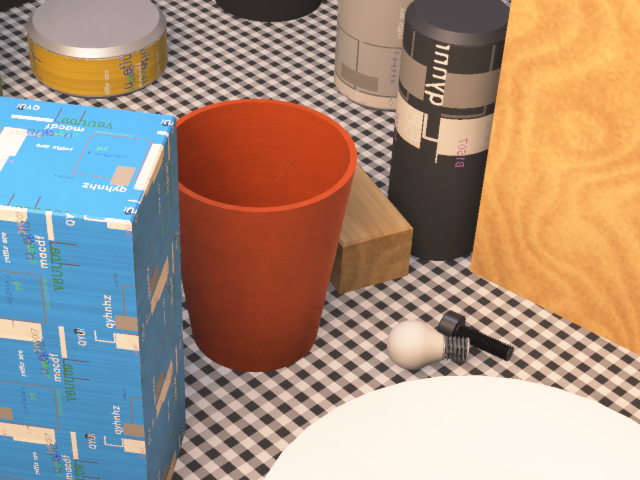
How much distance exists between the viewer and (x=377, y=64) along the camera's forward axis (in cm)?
74.3

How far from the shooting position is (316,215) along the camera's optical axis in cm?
52.4

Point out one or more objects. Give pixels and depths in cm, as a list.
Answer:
- can (97, 46): 74.3 cm
- bulb (423, 345): 57.6 cm

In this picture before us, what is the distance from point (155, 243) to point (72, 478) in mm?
106

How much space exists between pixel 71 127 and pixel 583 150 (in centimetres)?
24.2

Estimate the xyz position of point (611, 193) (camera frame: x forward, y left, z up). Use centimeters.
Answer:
(57.0, -13.2, 2.1)

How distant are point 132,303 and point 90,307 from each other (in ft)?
0.05

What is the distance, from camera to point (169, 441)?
0.52 m

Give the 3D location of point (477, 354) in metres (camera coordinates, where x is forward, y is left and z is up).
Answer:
(0.601, -0.075, -0.055)

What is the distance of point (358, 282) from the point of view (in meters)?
0.63

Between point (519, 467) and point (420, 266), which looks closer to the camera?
point (519, 467)

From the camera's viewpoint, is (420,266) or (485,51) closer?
(485,51)

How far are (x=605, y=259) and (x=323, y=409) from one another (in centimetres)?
15.0

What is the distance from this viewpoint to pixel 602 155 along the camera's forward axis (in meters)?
0.56

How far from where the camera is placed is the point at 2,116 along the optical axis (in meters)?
0.45

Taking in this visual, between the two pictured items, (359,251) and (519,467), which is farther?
(359,251)

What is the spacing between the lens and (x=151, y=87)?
30.56 inches

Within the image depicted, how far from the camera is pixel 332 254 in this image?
1.836 feet
